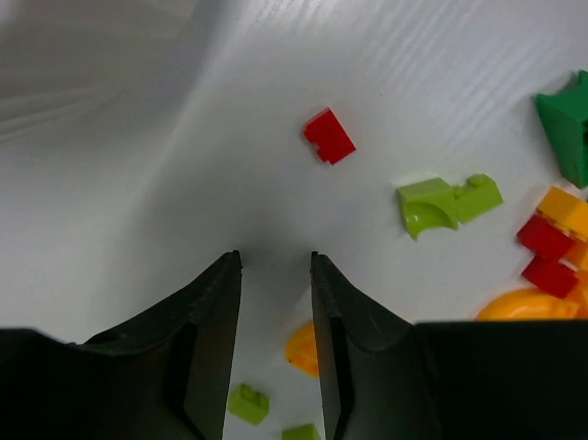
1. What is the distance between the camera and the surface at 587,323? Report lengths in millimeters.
I'd say 35 millimeters.
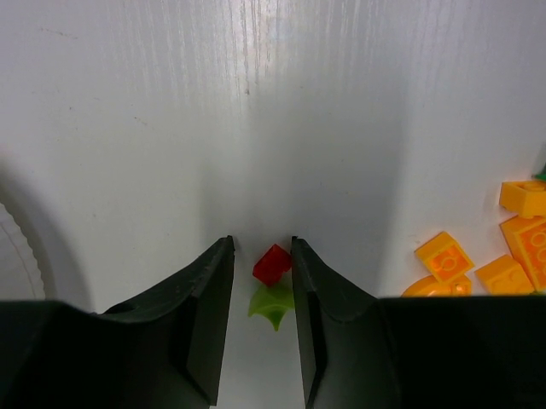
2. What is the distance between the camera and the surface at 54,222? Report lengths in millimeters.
I'd say 151 millimeters.
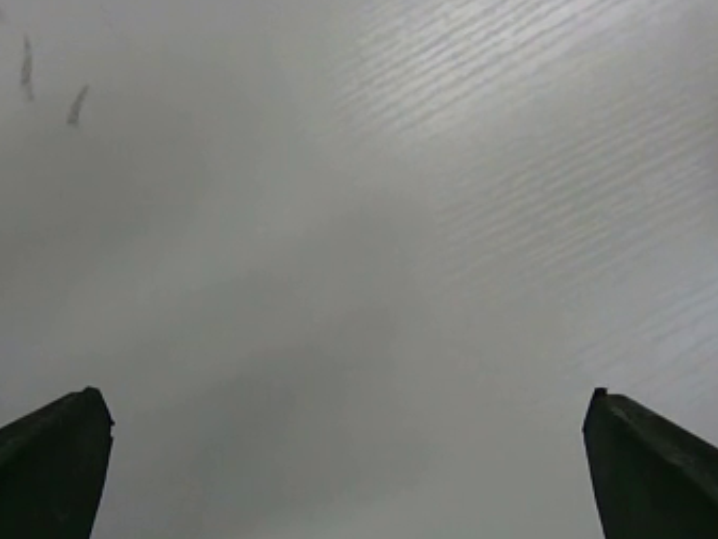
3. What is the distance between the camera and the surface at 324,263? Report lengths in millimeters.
I'd say 263 millimeters.
